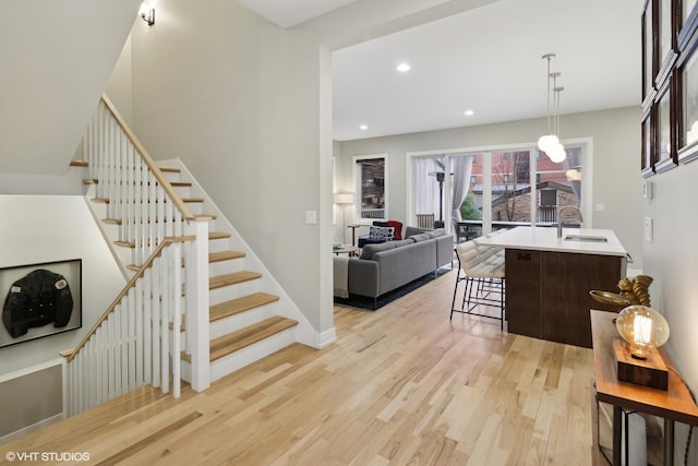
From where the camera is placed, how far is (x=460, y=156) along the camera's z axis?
24.8ft

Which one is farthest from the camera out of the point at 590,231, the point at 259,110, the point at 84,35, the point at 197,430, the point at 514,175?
the point at 514,175

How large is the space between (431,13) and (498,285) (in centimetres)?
414

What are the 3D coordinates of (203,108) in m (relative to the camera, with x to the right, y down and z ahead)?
(-1.67, -1.43, 4.16)

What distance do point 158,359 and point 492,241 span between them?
3.11 meters

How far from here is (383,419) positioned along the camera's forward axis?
2139 millimetres

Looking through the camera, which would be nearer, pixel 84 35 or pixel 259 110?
pixel 84 35

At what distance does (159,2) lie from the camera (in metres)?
4.62

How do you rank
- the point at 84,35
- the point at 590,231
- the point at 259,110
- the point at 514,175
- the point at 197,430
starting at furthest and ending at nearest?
the point at 514,175 → the point at 590,231 → the point at 259,110 → the point at 84,35 → the point at 197,430

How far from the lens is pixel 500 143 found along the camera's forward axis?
691 centimetres

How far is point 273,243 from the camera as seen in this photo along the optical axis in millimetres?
3541

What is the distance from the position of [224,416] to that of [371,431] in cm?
89

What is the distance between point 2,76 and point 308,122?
211 cm

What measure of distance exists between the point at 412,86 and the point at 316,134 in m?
2.38

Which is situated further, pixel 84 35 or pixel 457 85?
pixel 457 85

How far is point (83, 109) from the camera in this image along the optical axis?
2992 millimetres

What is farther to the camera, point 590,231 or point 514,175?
point 514,175

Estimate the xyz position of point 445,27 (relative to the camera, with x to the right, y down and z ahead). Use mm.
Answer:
(872, -1852, 3273)

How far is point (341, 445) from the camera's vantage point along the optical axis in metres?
1.92

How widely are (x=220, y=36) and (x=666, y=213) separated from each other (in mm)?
4109

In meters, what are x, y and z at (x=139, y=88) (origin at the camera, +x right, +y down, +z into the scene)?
(-2.91, -2.00, 5.03)

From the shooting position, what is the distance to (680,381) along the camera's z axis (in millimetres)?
1095

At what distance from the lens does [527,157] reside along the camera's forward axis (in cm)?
682
